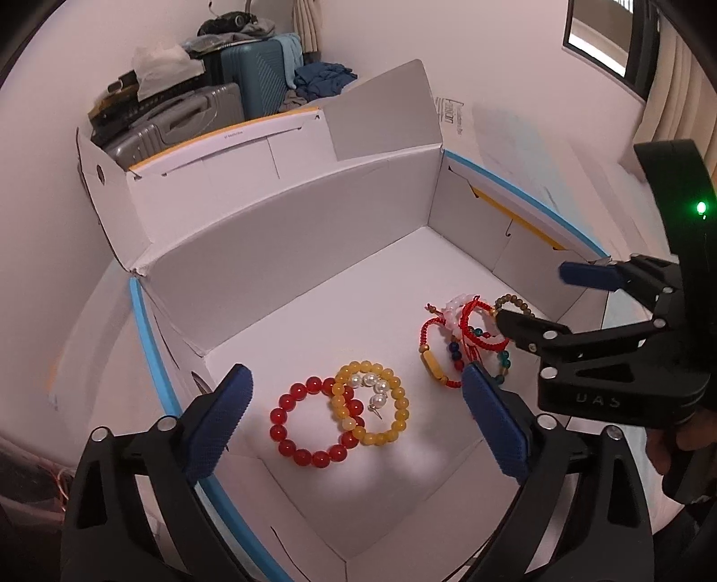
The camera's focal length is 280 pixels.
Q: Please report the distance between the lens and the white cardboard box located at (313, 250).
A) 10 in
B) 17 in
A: A)
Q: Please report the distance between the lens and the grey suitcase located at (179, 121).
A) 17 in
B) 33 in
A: A)
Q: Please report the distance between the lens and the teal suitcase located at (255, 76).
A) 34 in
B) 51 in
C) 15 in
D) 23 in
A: D)
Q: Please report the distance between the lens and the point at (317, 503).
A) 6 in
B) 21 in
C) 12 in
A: A)
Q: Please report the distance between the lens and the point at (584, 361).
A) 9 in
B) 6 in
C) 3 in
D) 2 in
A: C)
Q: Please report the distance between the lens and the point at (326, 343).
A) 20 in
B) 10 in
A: B)
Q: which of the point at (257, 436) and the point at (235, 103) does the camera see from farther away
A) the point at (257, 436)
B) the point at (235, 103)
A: B)
